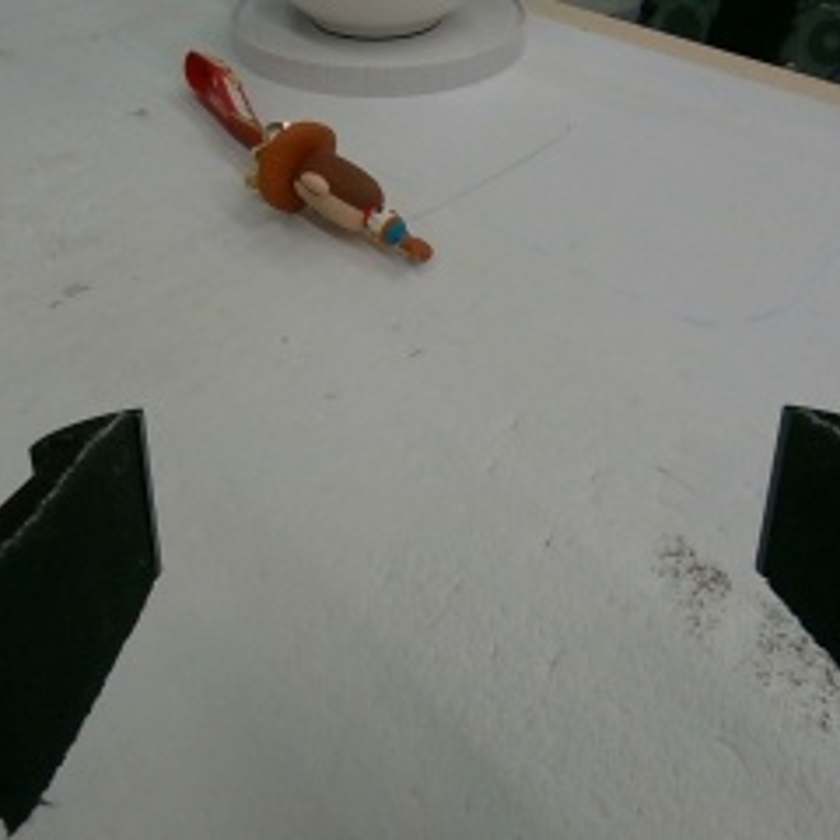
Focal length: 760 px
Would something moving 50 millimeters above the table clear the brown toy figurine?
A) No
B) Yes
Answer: B
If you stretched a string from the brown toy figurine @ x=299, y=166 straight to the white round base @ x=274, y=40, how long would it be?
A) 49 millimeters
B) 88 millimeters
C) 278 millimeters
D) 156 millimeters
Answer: D
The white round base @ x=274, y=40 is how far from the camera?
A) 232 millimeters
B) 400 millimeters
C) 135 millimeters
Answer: B
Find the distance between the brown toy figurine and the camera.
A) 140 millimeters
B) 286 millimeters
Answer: B
